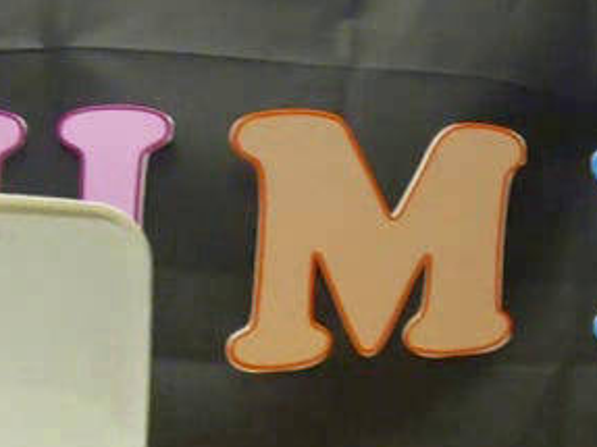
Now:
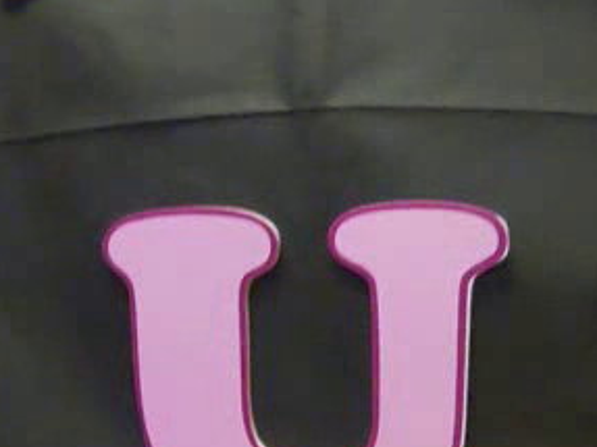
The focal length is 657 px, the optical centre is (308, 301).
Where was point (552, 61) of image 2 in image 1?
[221, 24]
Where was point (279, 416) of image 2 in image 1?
hidden
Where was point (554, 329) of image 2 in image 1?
[204, 193]
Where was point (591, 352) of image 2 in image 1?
[230, 211]
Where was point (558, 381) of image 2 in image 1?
[200, 226]
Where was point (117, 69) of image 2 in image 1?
out of view
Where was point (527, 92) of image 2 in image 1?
[199, 43]
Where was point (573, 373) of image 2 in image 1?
[211, 221]
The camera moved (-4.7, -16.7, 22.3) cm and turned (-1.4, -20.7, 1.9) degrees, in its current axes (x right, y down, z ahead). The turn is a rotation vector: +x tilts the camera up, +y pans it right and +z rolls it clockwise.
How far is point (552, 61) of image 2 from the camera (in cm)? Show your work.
Same point in image 1: (221, 24)
Lens distortion: too large to triangulate
Estimated depth ≈ 43.2 cm
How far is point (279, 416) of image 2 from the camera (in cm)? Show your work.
Same point in image 1: hidden, so can't triangulate
Estimated depth ≈ 48.7 cm
